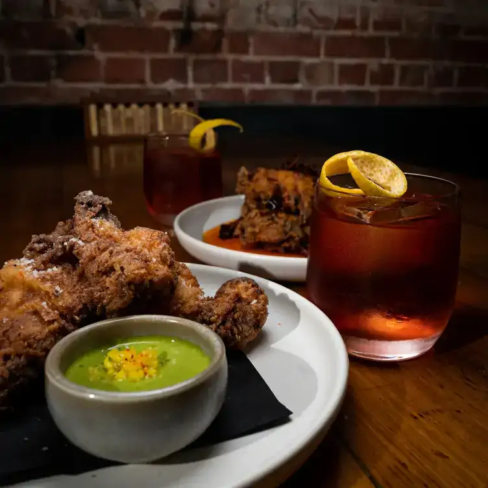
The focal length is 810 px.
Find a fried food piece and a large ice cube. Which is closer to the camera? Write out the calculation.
Fried food piece: at (275, 209), depth ~ 63.5 cm
Large ice cube: at (385, 211), depth ~ 42.5 cm
Compare the depths: 42.5 < 63.5
Closer: large ice cube
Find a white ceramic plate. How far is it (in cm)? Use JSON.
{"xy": [231, 257], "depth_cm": 54.6}
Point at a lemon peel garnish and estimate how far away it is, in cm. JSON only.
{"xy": [365, 174], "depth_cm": 44.6}
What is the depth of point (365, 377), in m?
0.431
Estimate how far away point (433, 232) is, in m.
0.427
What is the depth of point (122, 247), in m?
0.423
